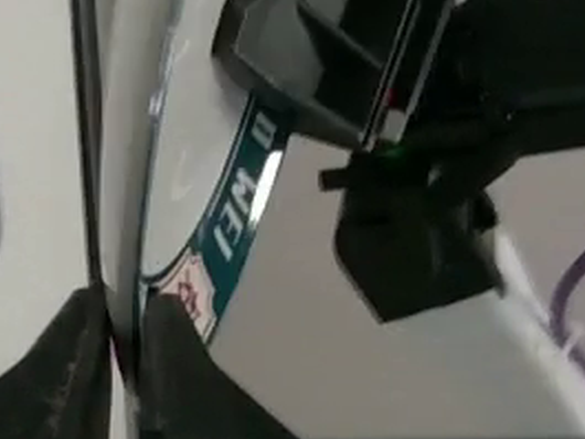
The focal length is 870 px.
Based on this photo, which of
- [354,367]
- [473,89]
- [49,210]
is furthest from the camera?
[354,367]

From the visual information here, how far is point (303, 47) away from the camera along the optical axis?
235mm

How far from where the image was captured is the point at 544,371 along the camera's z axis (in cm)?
42.2

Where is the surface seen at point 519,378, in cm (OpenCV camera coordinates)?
(10.4, 7.4, 42.3)

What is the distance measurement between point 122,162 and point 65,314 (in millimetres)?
25

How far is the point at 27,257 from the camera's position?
703 mm

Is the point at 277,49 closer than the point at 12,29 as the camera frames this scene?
Yes

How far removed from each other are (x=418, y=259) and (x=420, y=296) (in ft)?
0.078

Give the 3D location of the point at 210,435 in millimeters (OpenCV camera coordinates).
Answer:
(-8, 20, 82)

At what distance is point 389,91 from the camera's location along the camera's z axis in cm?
27.1

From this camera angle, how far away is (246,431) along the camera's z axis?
0.084m

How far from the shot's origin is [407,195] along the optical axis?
36.2 cm

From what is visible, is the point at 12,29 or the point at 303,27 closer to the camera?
the point at 303,27

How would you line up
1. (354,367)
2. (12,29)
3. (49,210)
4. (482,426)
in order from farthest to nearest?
1. (354,367)
2. (49,210)
3. (12,29)
4. (482,426)

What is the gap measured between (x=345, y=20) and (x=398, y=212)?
0.122 metres

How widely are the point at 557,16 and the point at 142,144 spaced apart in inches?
9.37

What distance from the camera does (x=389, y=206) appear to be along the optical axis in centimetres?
36.3

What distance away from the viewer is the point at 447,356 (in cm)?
41.3

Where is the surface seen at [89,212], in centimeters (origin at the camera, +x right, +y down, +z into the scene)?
(-20.1, -0.6, 83.9)

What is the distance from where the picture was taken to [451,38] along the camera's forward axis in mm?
338

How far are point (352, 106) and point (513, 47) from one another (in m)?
0.102

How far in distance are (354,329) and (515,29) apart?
646 mm
